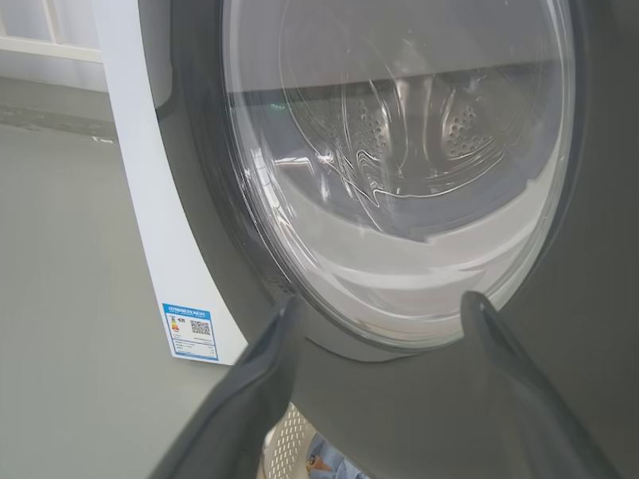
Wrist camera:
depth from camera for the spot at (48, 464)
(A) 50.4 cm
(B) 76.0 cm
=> A
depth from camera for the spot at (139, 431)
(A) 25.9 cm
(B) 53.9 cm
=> B
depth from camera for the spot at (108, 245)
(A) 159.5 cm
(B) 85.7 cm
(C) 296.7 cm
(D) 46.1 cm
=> B
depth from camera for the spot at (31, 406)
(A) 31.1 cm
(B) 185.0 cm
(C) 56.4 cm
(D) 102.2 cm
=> C
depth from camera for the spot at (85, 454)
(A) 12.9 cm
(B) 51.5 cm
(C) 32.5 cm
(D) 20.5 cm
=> B
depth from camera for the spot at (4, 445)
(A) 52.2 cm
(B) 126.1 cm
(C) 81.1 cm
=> A
